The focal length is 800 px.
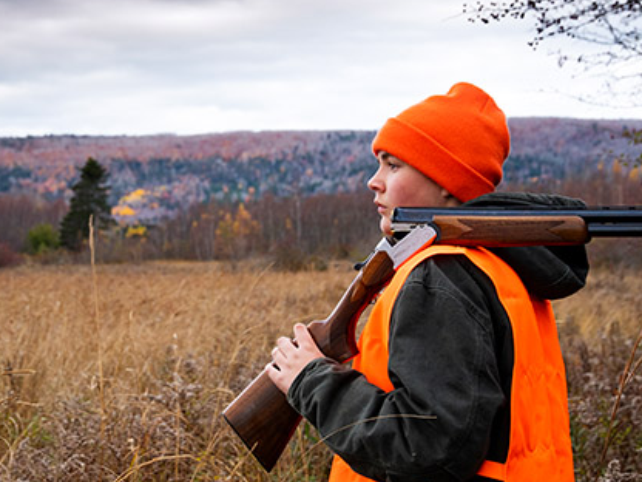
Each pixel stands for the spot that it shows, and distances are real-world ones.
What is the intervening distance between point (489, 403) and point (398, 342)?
8.9 inches

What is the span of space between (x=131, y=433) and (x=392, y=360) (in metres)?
2.08

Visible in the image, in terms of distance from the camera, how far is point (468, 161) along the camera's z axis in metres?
2.05

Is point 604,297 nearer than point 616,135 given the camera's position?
No

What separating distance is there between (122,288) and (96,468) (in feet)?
40.3

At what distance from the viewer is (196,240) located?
7672 cm

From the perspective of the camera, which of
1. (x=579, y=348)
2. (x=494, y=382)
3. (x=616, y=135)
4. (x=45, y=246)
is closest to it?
(x=494, y=382)

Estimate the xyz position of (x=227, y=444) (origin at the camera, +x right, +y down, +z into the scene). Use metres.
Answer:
(-0.48, 1.04, 4.06)

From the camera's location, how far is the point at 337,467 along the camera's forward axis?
6.61 ft

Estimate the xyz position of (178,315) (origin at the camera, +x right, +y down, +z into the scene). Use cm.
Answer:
(-143, 75, 795)

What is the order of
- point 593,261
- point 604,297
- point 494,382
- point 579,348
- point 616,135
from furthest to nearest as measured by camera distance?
point 593,261 → point 604,297 → point 579,348 → point 616,135 → point 494,382

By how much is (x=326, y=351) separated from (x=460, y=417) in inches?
19.4

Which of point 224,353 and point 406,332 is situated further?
point 224,353

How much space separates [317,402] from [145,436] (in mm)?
1687

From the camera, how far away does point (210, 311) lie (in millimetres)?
7111

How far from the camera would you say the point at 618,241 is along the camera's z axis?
20.8 meters

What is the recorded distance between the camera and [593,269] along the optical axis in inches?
938

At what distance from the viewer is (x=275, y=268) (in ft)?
71.4

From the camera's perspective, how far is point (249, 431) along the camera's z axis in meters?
2.13

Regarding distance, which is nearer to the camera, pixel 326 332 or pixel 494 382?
pixel 494 382

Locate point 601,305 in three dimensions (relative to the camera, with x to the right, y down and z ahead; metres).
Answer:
(4.56, 1.05, 13.17)

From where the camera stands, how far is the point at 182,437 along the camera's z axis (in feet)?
11.6

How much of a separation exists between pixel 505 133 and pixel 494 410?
792 millimetres
